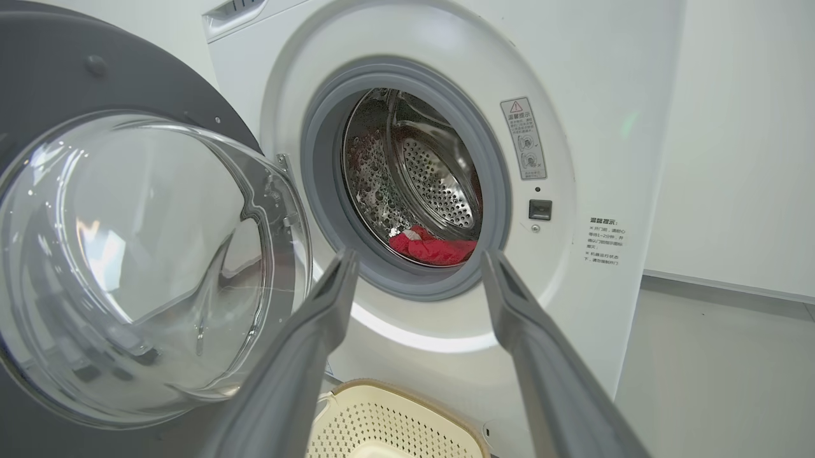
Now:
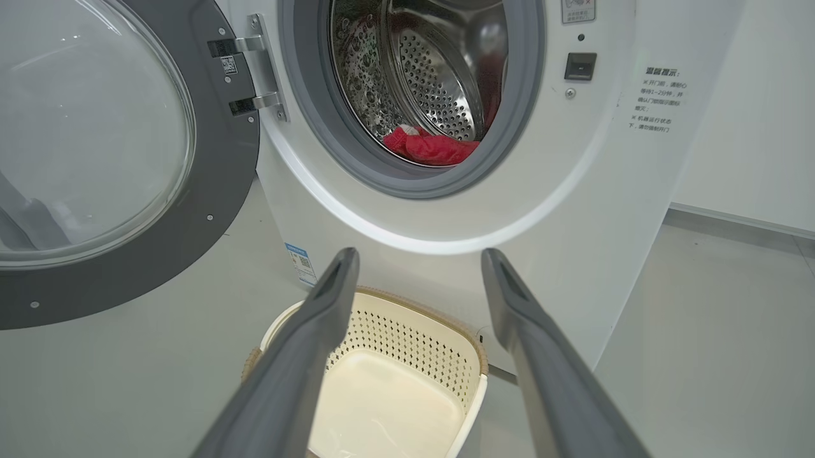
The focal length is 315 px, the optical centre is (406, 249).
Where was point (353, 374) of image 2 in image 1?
out of view
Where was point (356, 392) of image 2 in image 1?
out of view
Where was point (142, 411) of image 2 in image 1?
out of view
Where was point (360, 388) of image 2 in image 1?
out of view
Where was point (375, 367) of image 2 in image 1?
out of view
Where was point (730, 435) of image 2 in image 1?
out of view
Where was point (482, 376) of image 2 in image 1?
out of view
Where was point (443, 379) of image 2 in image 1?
out of view
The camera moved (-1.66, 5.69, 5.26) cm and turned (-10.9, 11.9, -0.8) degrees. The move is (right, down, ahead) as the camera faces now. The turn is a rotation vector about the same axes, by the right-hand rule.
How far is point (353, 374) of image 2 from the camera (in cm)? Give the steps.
Match in image 1: out of view, so can't triangulate
Depth ≈ 53.5 cm
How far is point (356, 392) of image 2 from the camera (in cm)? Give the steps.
Match in image 1: out of view, so can't triangulate
Depth ≈ 50.9 cm
